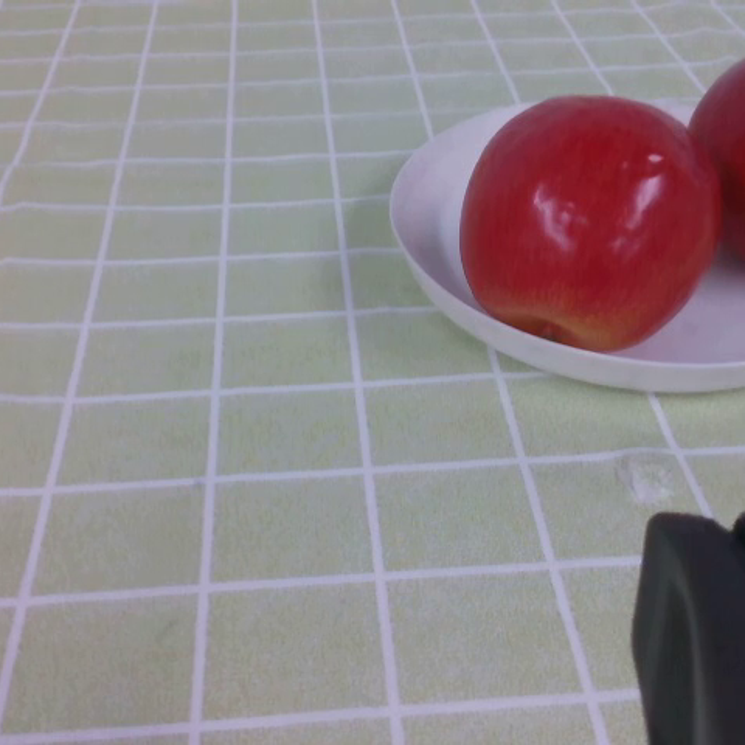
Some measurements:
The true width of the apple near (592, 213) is eight centimetres.
